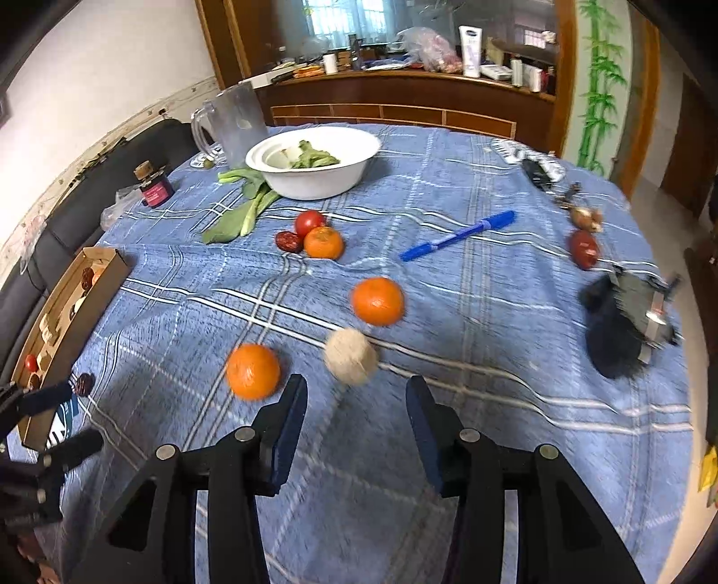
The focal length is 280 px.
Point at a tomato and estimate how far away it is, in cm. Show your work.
Position in the image: (310, 222)
Edges: (294, 230), (321, 214)
Apparent size = sqrt((321 - 294)^2 + (230 - 214)^2) = 31 px
Actual size ≈ 2.8 cm
Distance = focal length * actual size / apparent size = 280 * 2.8 / 31 = 25.3 cm
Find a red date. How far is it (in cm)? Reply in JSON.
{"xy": [584, 249], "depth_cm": 18.0}
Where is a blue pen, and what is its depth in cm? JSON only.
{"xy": [458, 236], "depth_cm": 22.3}
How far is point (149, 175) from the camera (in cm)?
35.1
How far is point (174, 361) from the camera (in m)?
0.188
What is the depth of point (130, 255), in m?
0.284
